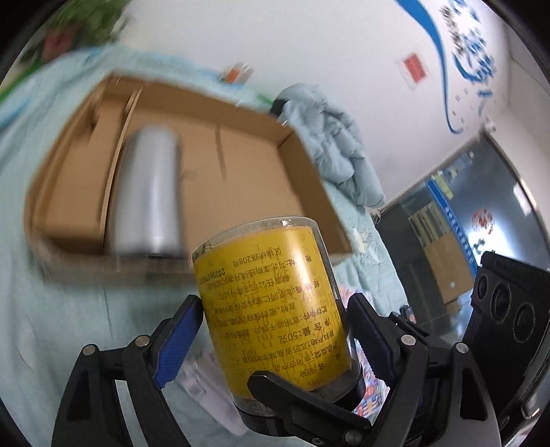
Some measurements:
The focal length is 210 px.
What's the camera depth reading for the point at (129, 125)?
approximately 10.6 inches

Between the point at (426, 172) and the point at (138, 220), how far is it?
approximately 108.2 inches

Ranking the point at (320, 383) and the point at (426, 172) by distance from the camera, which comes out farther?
the point at (426, 172)

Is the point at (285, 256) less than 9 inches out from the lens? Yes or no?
yes

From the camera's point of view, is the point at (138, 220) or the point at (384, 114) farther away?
the point at (384, 114)

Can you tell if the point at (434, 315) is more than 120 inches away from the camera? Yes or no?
no

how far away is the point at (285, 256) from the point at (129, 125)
approximately 14.9 inches

